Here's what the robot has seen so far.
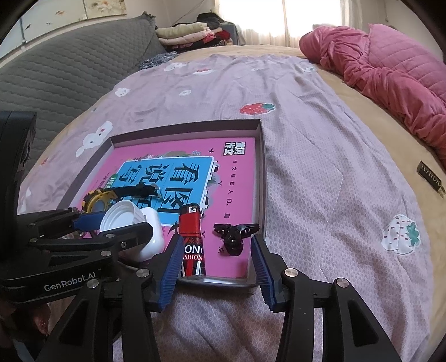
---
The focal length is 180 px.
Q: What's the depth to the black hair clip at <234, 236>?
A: 147 mm
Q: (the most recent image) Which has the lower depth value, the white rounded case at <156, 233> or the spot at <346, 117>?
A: the white rounded case at <156, 233>
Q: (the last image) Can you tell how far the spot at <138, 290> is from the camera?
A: 57 mm
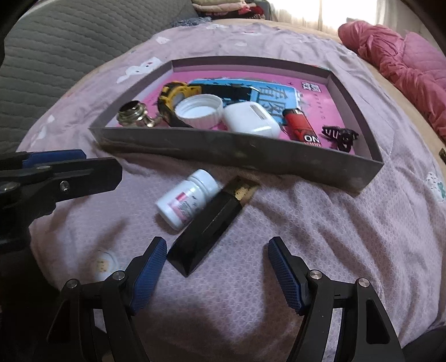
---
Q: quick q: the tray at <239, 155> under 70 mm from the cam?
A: nope
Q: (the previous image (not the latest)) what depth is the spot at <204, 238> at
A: 167 mm
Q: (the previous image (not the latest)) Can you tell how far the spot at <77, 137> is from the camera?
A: 413 mm
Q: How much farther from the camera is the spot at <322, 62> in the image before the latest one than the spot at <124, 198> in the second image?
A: 425 mm
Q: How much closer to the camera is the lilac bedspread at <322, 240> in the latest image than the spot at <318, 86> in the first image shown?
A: 284 mm
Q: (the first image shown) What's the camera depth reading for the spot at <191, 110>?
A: 376 mm
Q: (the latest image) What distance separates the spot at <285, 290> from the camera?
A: 78 mm
